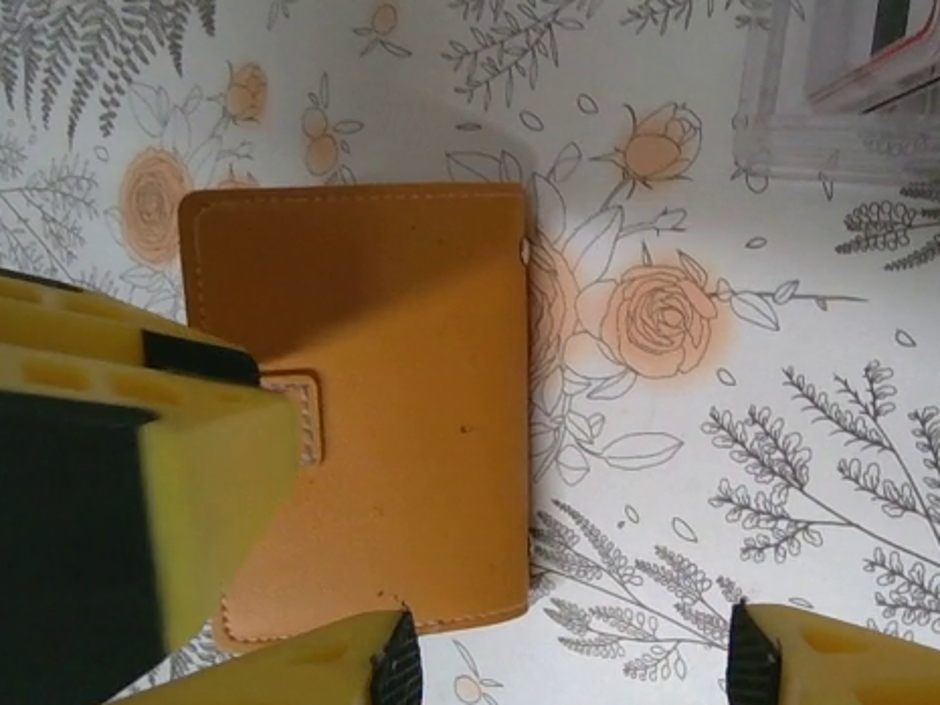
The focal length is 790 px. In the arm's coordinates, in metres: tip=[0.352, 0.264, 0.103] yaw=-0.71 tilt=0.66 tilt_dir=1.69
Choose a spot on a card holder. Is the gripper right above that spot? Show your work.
Card holder: at (372, 297)
Spot straight below the gripper: (775, 500)
Offset right in the image ≈ -0.079 m
Offset up in the image ≈ 0.046 m
Image right, in the arm's axes = (cos(yaw), sin(yaw)) = (cos(-0.71), sin(-0.71)) = (0.758, -0.652)
Image up, in the arm's axes = (-sin(yaw), cos(yaw)) = (0.652, 0.758)
Move = offset right · image right + offset up · image up = -0.079 · (0.758, -0.652) + 0.046 · (0.652, 0.758) = (-0.030, 0.086) m
Target = tip + move = (0.352, 0.264) + (-0.030, 0.086) = (0.322, 0.350) m
Length of the move = √((-0.030)² + 0.086²) = 0.091 m
Lined up (within 0.02 m)? 0.091 ≥ 0.02, so no
